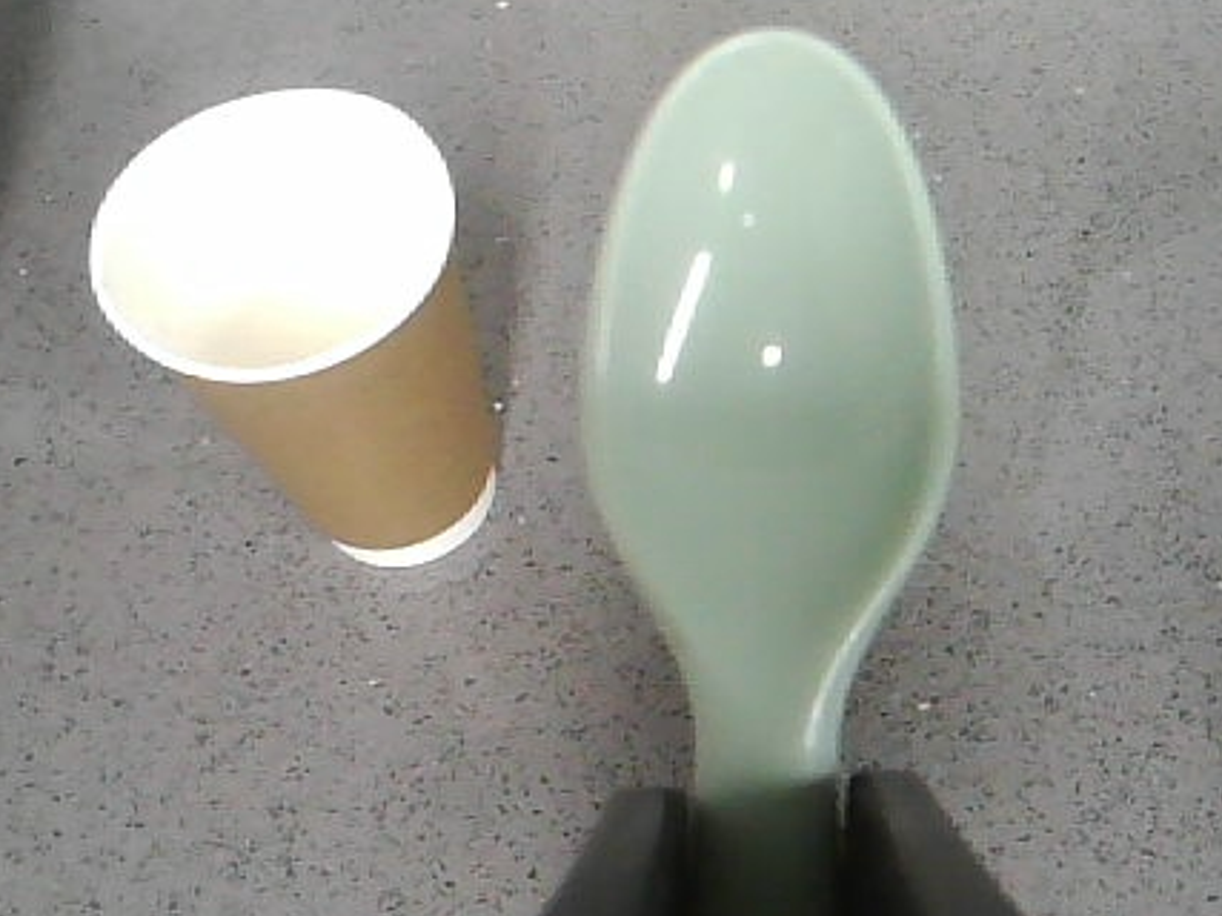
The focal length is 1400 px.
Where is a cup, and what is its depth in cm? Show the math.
Location: (270, 244)
Edges: (170, 131), (496, 453)
Span in pixels = √((496 - 170)² + (453 - 131)²) = 458 px
Physical span ≈ 13.0 cm
Depth = focal length × physical span / span in pixels = 1400 × 13.0 / 458 = 39.7 cm
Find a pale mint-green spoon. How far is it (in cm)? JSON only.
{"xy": [768, 393], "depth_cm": 15.3}
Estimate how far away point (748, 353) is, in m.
0.155
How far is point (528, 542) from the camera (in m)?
0.451
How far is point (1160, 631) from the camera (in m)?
0.429
